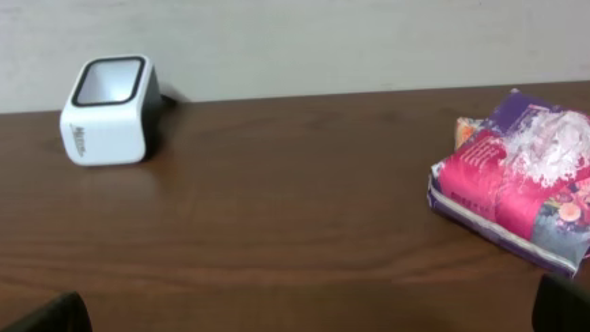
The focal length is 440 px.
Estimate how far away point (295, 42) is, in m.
0.570
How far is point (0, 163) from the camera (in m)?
0.506
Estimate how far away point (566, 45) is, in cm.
57.3
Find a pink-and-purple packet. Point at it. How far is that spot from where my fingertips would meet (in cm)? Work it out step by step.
Where the fingertips would meet: pixel (299, 324), depth ≈ 9.5 cm
Pink-and-purple packet: pixel (547, 217), depth ≈ 29.7 cm
Forward = object depth − fingertip depth = 29.7 − 9.5 = 20.2 cm
Right of the fingertips ≈ 16.7 cm
Down from the fingertips ≈ 0.2 cm
Straight-line distance = √(forward² + right² + down²) = √(20.2² + 16.7² + 0.2²) = 26.2 cm
